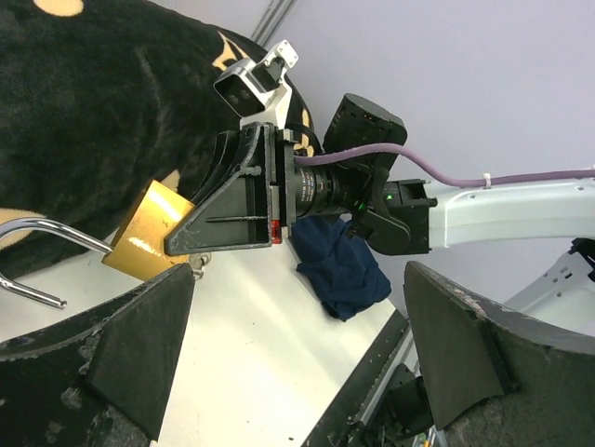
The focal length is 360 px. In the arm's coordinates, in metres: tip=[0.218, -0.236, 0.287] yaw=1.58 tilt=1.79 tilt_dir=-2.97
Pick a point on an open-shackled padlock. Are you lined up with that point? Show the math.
Open-shackled padlock: pixel (135, 253)
Going straight down, the gripper lands: below the picture
Gap right in the picture ≈ -0.056 m
Gap up in the picture ≈ 0.081 m
Picture right, in the arm's axes = (cos(yaw), sin(yaw)) = (cos(1.58), sin(1.58)) = (-0.009, 1.000)
Picture up, in the arm's axes = (-sin(yaw), cos(yaw)) = (-1.000, -0.009)
Move = gap right × picture right + gap up × picture up = -0.056 × (-0.009, 1.000) + 0.081 × (-1.000, -0.009) = (-0.080, -0.057) m
Goal = tip + move = (0.218, -0.236) + (-0.080, -0.057) = (0.138, -0.293) m
Distance to move = √((-0.080)² + (-0.057)²) = 0.098 m
Lined up (within 0.02 m)? 0.098 ≥ 0.02, so no
